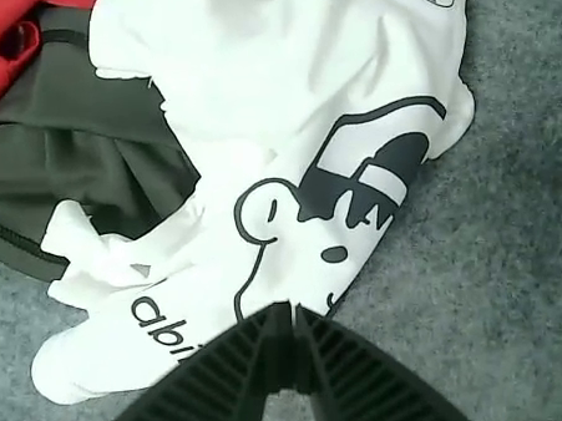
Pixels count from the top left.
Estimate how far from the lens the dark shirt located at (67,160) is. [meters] ~0.267 meters
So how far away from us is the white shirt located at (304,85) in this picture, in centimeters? ~20.1 centimeters
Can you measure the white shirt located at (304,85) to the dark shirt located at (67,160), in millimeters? ~126 millimeters
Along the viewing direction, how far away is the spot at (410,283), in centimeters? ~26.7 centimeters
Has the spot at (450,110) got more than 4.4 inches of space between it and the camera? yes
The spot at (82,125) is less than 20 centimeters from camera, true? no
